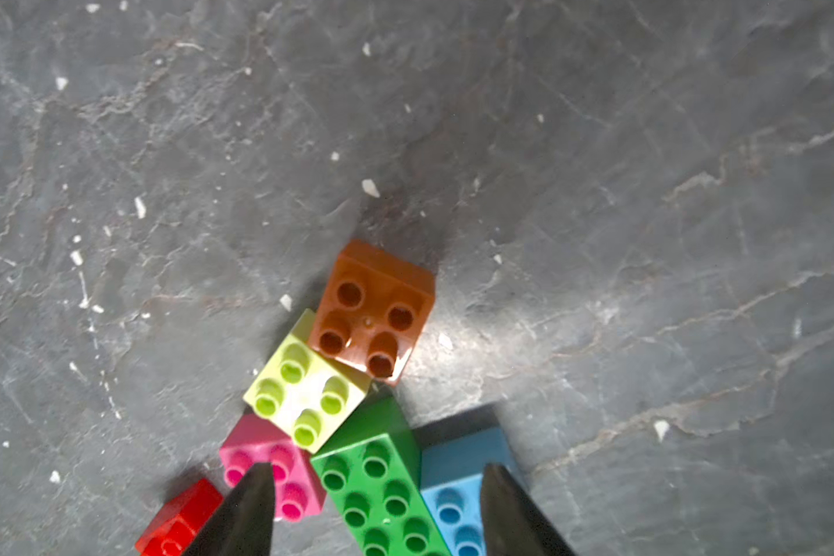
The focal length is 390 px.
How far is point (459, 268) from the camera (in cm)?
13.2
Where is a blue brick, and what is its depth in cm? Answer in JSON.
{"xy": [455, 462], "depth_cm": 14.0}
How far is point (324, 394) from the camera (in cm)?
12.6
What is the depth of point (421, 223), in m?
0.13
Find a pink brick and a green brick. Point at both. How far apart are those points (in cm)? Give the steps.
Pink brick: at (257, 442), depth ≈ 14.2 cm
Green brick: at (366, 464), depth ≈ 13.4 cm
Gap across the image ≈ 4.0 cm
Depth gap = 14.2 - 13.4 = 0.8 cm
Total distance = sqrt(gap across the image^2 + depth gap^2) = sqrt(4.0^2 + 0.8^2) = 4.1 cm
